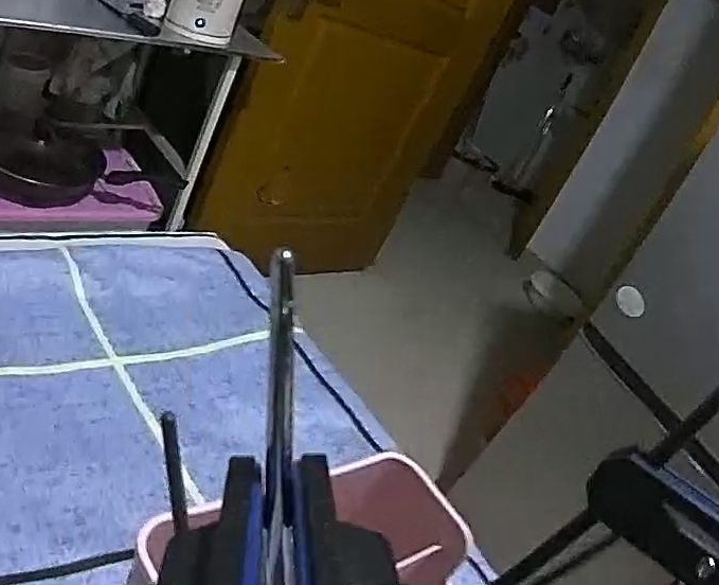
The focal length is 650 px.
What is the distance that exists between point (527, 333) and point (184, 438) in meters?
2.335

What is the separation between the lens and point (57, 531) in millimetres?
325

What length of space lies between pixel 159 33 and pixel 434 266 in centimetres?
174.8

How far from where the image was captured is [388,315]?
7.189 feet

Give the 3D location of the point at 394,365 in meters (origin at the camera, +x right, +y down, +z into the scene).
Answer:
(0.107, 0.217, 1.958)

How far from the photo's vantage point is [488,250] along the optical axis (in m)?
3.163

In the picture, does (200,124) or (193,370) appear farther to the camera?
(200,124)

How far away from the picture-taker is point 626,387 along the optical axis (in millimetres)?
1124

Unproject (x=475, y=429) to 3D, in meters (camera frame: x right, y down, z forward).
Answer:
(0.351, 0.402, 1.888)

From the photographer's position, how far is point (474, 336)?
2.369m

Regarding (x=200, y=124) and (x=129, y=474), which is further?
(x=200, y=124)

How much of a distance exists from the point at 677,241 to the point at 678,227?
0.079 ft

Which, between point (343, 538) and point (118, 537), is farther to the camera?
point (118, 537)

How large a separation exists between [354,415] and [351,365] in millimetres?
1332

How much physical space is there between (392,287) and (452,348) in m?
0.324

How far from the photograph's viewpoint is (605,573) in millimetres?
1187

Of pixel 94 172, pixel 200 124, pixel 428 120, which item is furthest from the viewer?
pixel 428 120

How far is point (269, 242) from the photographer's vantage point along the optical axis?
1910 millimetres

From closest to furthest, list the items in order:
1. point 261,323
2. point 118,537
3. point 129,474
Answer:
point 118,537, point 129,474, point 261,323

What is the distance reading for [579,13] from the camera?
3.534 meters

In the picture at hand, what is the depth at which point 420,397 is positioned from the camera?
188.9cm

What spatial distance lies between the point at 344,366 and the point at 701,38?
2.128 m

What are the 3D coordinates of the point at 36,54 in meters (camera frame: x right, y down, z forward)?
(-0.749, -0.574, 1.335)
